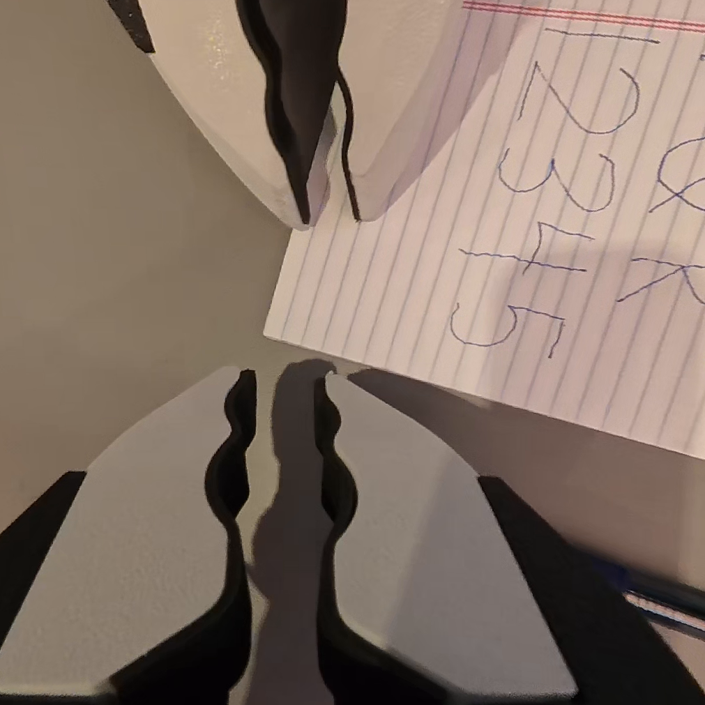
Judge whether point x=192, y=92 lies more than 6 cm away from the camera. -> yes
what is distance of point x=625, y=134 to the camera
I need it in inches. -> 6.5
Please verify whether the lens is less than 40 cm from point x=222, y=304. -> yes
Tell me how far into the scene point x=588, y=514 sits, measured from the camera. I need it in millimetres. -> 154
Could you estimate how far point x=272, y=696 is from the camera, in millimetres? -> 159
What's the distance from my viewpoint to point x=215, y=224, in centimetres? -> 18.1
